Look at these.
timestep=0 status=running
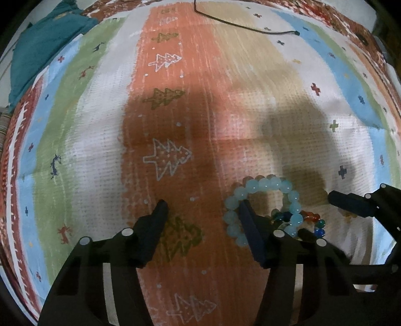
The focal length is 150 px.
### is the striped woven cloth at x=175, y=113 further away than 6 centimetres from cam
Yes

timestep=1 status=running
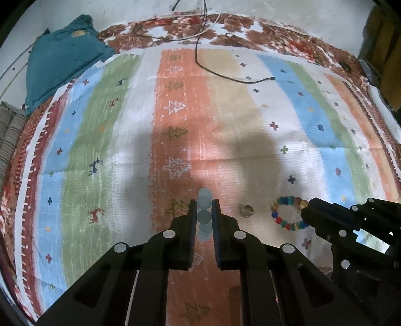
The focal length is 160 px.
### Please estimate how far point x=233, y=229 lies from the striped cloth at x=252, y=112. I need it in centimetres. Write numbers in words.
Twenty-seven centimetres

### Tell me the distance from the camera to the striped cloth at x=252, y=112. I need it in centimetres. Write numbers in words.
Twenty-nine centimetres

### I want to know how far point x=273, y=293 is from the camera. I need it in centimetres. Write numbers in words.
Four centimetres

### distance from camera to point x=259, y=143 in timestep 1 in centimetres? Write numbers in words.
Twenty-six centimetres

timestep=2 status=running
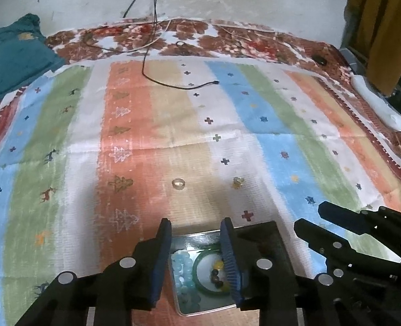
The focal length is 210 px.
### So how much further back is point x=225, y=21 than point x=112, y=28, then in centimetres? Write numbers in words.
Fourteen centimetres

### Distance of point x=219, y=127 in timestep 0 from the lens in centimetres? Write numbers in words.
Thirteen centimetres

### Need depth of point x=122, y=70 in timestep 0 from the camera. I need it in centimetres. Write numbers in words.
Fifteen centimetres

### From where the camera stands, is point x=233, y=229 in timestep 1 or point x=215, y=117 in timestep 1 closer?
Point x=233, y=229 in timestep 1

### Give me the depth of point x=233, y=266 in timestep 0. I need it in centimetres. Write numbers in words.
Ten centimetres

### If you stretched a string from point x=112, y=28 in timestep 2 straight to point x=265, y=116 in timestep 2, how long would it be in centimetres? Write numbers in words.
Seventy-seven centimetres

